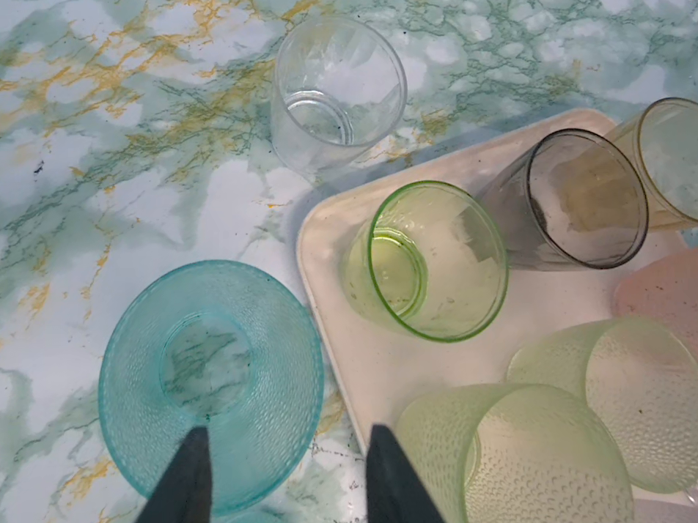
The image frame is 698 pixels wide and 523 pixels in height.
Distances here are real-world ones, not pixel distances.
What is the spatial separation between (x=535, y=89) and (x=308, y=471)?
299 mm

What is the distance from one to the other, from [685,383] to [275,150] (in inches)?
9.71

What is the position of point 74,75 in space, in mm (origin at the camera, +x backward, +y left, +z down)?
(-282, 176, -111)

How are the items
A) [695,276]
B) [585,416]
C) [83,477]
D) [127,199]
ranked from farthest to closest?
1. [695,276]
2. [127,199]
3. [83,477]
4. [585,416]

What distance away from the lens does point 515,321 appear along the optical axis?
0.349 m

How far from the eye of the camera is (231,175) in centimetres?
30.6

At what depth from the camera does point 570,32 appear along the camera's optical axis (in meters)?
0.406

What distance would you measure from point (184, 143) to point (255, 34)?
0.091 meters

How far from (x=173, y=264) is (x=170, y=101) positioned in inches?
3.95

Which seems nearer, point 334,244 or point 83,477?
point 83,477

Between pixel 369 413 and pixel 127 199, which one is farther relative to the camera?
pixel 369 413

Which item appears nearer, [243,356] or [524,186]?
[524,186]

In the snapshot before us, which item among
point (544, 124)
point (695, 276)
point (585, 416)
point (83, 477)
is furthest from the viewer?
point (544, 124)

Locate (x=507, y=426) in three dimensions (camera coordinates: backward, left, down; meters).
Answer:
(-0.225, -0.062, 0.060)

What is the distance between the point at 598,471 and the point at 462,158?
18.8cm

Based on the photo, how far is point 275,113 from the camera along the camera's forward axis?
27.0 cm

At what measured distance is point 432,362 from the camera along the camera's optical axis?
1.073ft

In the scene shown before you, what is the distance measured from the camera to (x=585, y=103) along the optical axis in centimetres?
39.8

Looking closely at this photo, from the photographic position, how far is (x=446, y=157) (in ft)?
1.105

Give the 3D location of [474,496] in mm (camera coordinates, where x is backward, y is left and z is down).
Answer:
(-217, -46, 82)

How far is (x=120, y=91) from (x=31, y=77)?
0.055 m

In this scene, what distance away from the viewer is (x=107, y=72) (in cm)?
28.9

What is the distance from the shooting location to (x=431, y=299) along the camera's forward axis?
0.314 meters
